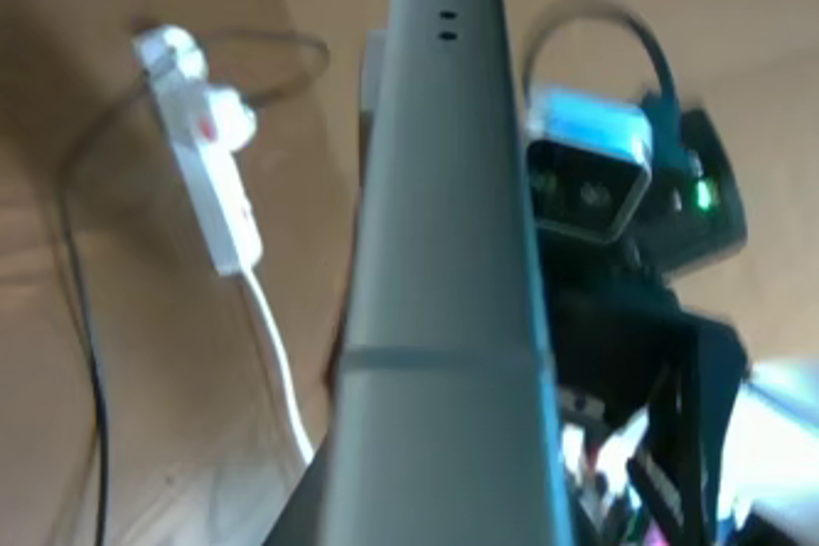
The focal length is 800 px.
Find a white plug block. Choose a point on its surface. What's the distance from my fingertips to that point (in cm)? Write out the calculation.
Where the fingertips would meet: at (443, 442), depth ~ 9.5 cm
White plug block: at (207, 119), depth ~ 63.2 cm
Forward = object depth - fingertip depth = 63.2 - 9.5 = 53.7 cm
Right of the fingertips ~ -19.2 cm
Down from the fingertips ~ -6.5 cm
Distance = sqrt(forward**2 + right**2 + down**2) = sqrt(53.7**2 + (-19.2)**2 + (-6.5)**2) = 57.4 cm
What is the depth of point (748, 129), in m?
1.000
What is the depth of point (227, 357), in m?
0.648
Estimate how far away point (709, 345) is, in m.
0.275
